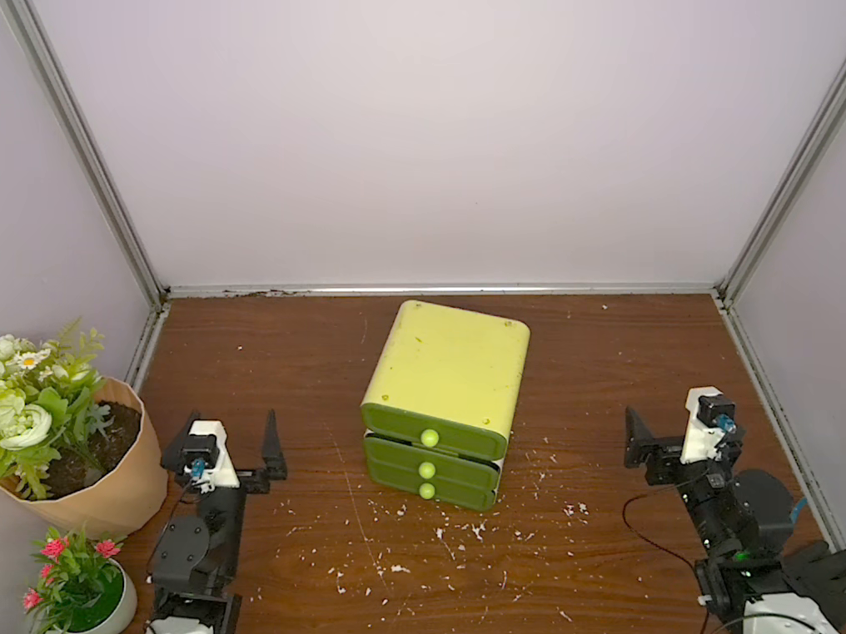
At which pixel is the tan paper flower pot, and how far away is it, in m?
(108, 485), 0.777 m
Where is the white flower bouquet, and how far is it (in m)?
(30, 408), 0.690 m
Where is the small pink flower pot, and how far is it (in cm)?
(86, 588), 78.4 cm
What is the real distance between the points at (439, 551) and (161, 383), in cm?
61.1
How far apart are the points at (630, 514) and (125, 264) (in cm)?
99.4
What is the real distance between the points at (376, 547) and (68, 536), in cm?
40.8
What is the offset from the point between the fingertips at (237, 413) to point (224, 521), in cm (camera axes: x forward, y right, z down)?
-8.6, 0.9, 11.5
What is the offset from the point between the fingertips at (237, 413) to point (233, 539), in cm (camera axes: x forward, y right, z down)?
-8.3, 1.9, 13.7
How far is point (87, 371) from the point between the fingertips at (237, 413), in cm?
18.9
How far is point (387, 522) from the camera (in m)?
0.928
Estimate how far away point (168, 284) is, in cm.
128.5
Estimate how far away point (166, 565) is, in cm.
60.3
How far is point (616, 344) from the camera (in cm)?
116.1
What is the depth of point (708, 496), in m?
0.693
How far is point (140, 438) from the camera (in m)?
0.816
